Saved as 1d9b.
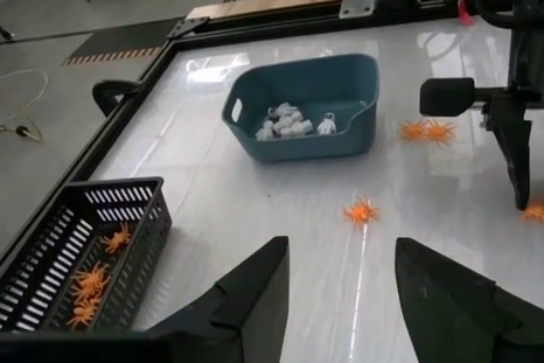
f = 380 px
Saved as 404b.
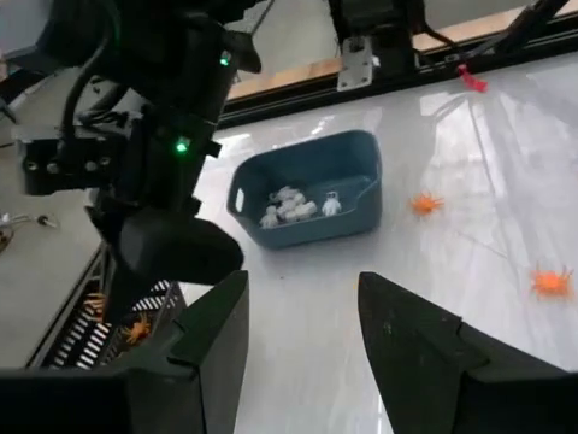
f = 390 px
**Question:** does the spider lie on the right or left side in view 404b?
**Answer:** right

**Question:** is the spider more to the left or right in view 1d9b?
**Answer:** left

